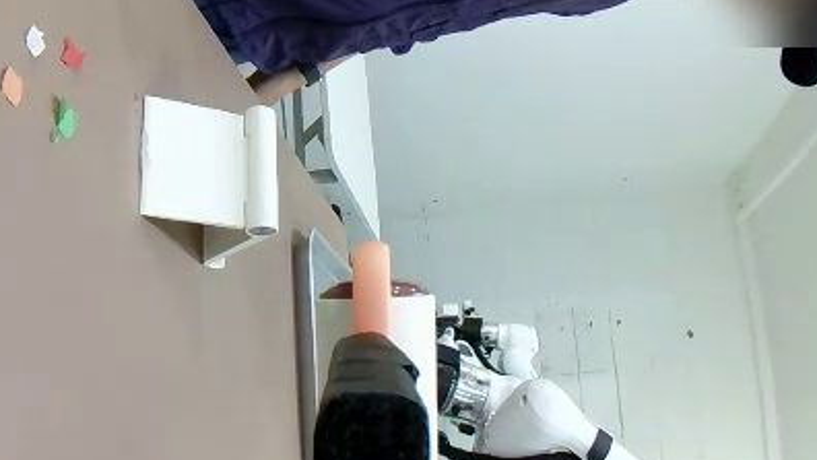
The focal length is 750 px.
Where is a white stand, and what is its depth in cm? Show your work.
Location: (205, 157)
Endpoints: (141, 182), (277, 182)
Size in the image = 277 - 141 = 136 px
True size ~ 10.9 cm
Depth = focal length * true size / size in the image = 750 * 10.9 / 136 = 60.1 cm
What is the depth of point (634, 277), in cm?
393.5
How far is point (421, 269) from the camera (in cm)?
430.2
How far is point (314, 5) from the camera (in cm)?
88.0
